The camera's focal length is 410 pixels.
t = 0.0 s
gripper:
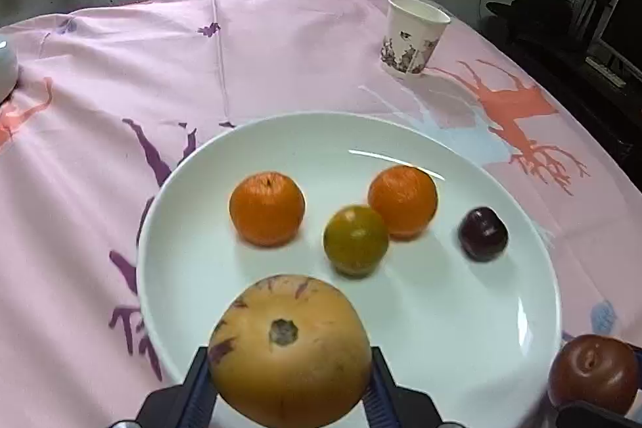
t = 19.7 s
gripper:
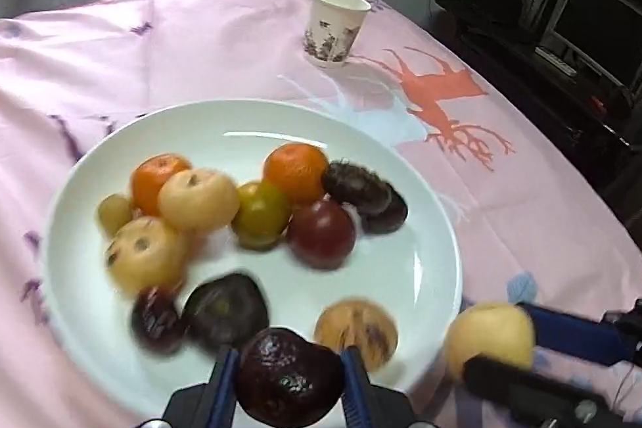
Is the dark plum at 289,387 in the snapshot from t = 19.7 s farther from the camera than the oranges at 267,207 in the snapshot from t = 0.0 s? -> no
